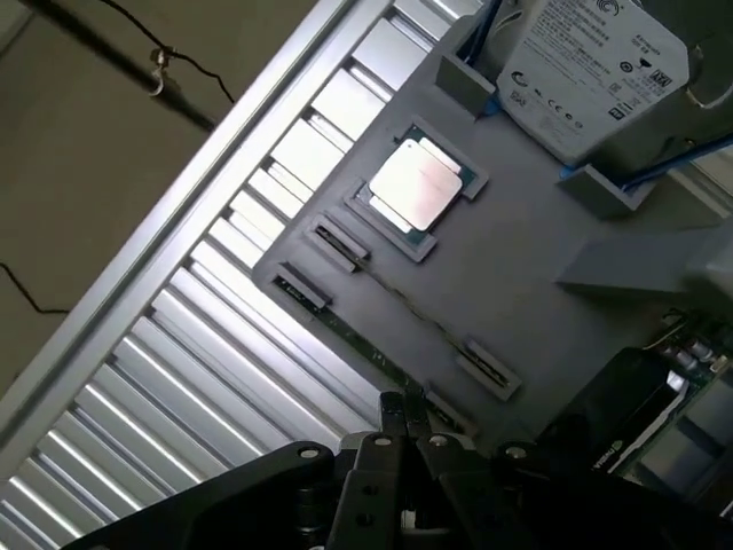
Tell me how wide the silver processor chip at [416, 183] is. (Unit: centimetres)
Probably around 4.2 centimetres.
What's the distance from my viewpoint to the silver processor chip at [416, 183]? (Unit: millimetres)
I'd estimate 254 millimetres.
